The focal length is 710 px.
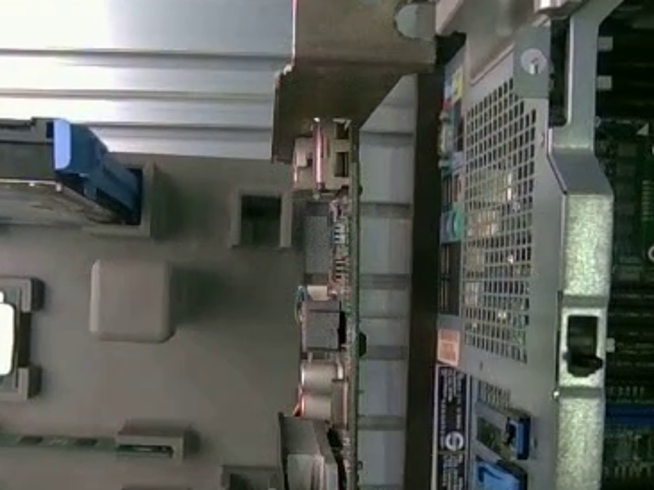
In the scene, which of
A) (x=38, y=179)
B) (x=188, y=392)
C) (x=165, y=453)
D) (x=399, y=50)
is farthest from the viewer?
(x=188, y=392)

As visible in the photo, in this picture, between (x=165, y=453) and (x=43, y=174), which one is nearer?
(x=43, y=174)

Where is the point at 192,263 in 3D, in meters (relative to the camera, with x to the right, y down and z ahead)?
(-0.074, 0.011, 0.383)

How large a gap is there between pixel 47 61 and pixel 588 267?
0.30m

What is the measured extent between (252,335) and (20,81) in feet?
0.62

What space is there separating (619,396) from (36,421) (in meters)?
0.32

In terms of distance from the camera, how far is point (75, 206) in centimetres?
27.9

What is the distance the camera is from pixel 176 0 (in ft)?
1.30

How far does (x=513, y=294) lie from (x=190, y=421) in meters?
0.20

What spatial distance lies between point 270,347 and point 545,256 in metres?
0.18

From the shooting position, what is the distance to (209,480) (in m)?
0.38

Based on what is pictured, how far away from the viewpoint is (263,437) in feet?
1.26

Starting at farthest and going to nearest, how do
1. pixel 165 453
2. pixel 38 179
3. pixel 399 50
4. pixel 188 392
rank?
pixel 188 392 > pixel 165 453 > pixel 38 179 > pixel 399 50

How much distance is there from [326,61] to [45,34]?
32.2 centimetres

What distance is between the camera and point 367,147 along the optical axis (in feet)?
1.32

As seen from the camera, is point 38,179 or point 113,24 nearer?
point 38,179

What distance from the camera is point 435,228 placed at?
383 mm

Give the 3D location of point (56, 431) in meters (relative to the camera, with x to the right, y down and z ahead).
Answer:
(-0.149, 0.102, 0.370)

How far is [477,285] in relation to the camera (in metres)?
0.32

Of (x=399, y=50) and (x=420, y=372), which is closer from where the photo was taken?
(x=399, y=50)

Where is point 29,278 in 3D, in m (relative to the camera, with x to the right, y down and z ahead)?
(-0.159, 0.017, 0.366)

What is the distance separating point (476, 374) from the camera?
0.31 meters

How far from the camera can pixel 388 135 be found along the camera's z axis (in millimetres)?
403
